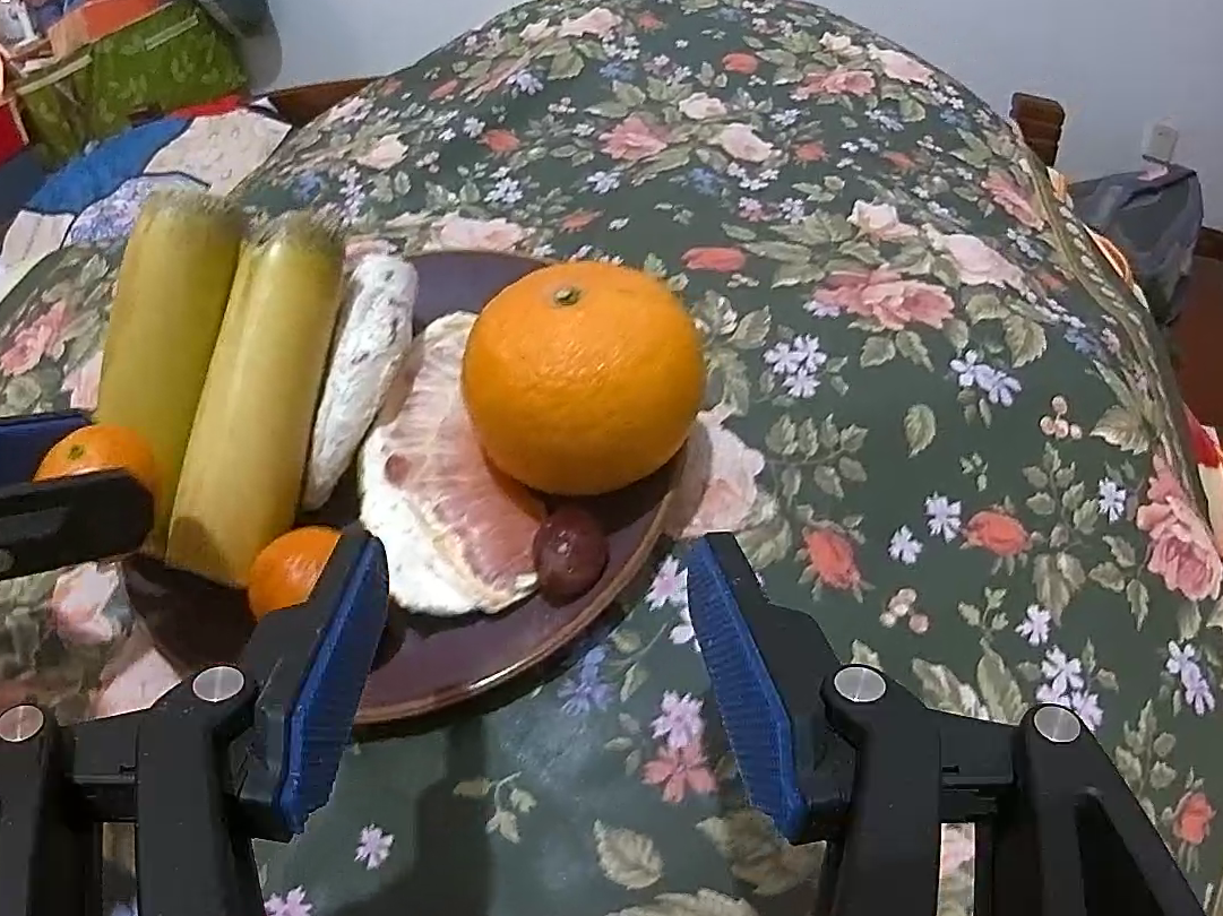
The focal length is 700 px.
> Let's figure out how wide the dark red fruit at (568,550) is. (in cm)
2.1cm.
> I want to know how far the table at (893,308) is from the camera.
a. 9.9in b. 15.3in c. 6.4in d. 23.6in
a. 9.9in
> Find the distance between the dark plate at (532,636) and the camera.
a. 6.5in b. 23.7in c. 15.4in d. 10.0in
a. 6.5in
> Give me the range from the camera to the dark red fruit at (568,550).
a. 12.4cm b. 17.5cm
b. 17.5cm
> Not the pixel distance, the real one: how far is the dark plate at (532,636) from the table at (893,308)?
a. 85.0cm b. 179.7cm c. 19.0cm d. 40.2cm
c. 19.0cm
